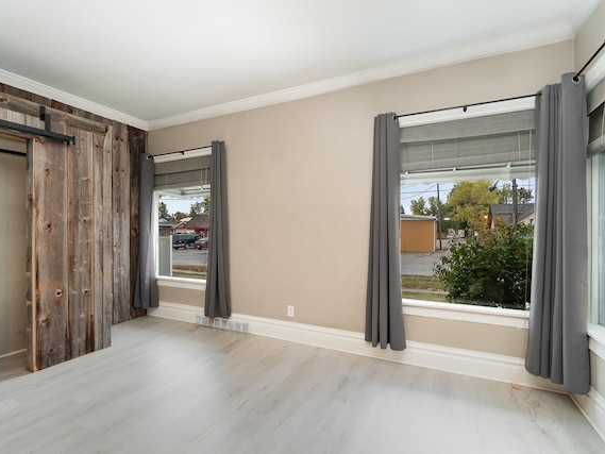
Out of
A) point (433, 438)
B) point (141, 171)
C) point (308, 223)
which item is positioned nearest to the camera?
point (433, 438)

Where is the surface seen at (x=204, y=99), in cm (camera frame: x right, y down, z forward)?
(-113, -147, 340)

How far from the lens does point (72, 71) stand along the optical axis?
2761 mm

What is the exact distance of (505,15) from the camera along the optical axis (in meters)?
2.06

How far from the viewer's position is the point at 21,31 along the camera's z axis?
2.19 meters

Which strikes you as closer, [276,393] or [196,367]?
[276,393]

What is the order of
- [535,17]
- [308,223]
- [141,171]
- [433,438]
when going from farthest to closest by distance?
[141,171]
[308,223]
[535,17]
[433,438]

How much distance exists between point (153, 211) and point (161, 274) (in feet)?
2.99

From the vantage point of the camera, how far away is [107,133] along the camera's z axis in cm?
302

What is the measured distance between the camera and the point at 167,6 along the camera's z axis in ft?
6.46

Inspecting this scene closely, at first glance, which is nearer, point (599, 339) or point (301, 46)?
point (599, 339)

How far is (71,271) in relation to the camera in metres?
2.70

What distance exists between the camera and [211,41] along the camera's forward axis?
2357 mm

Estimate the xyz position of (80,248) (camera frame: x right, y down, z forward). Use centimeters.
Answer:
(-209, 20, 276)

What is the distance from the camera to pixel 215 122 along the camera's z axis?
3649 millimetres

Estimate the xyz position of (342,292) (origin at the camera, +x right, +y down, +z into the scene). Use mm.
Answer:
(398, 652, 2922)

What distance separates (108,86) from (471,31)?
3395 mm

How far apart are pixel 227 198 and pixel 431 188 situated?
2.23m

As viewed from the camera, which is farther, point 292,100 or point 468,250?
point 292,100

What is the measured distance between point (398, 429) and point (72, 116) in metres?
3.64

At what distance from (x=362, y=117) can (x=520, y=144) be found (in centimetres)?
130

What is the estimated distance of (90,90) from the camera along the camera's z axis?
3159 mm

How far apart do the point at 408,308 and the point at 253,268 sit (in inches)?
67.1
